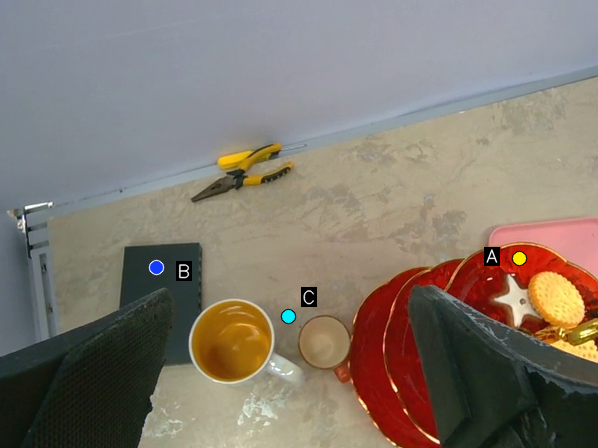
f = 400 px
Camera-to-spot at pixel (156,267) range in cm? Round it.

55

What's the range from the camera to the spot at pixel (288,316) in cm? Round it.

55

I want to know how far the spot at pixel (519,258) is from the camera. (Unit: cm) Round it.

34

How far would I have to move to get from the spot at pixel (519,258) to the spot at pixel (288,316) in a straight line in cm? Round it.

31

